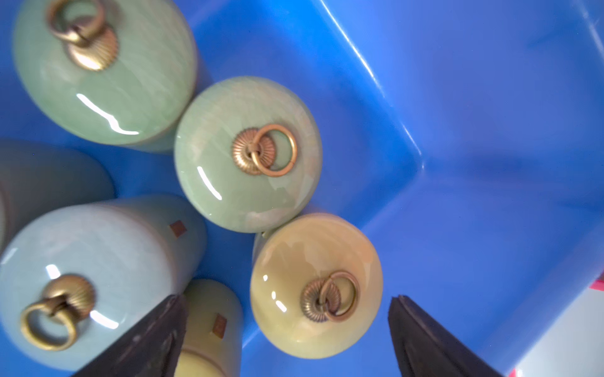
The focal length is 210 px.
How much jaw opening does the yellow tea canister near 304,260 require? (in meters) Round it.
The yellow tea canister near 304,260: about 0.08 m.
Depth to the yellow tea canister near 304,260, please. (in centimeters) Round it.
Looks like 11 cm.
